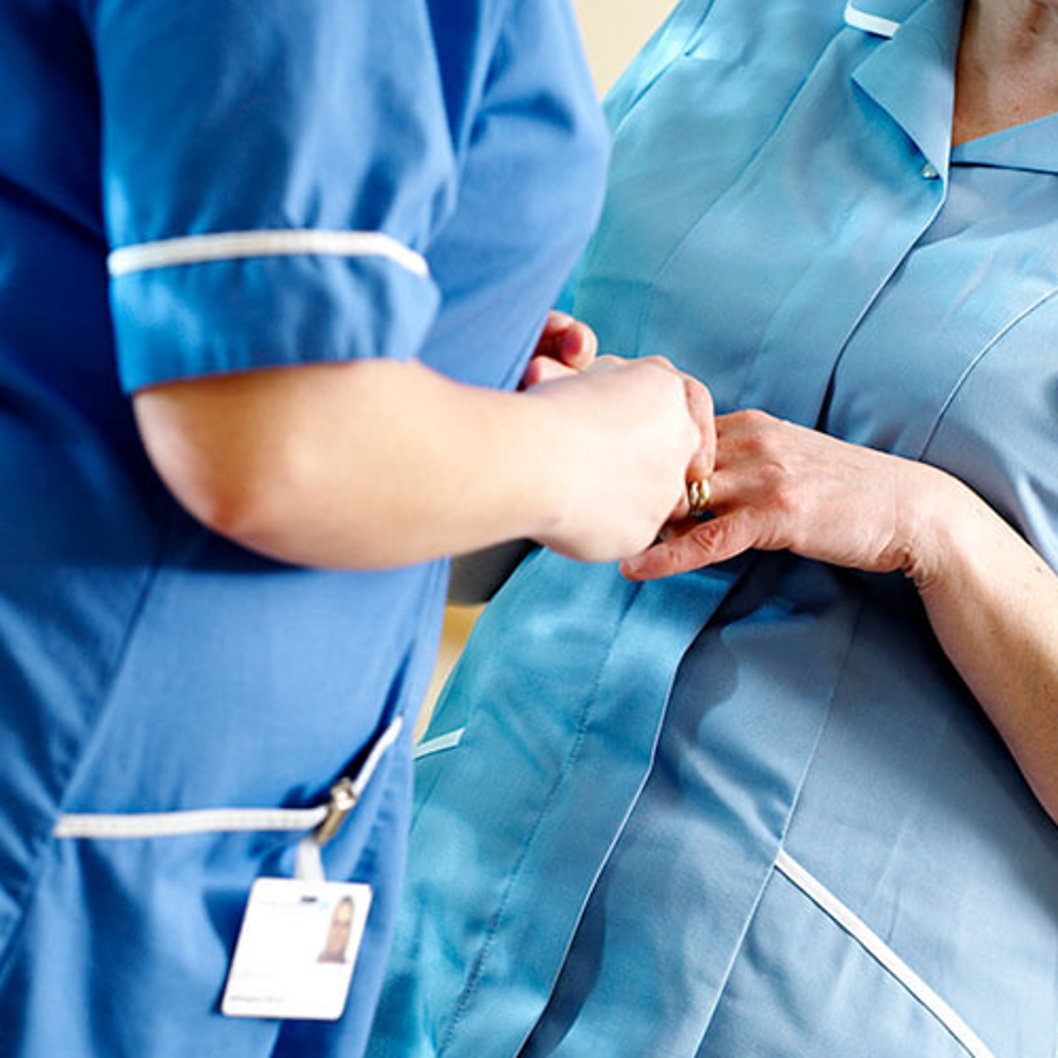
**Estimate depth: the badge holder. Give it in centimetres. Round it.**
106 cm.

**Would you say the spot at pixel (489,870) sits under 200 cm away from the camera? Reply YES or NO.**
YES

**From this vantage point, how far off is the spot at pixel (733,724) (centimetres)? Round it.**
About 138 cm.

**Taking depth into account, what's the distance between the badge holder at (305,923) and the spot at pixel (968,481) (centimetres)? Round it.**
That's roughly 59 cm.

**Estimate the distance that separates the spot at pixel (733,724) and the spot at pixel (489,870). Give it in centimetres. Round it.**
They're about 20 cm apart.

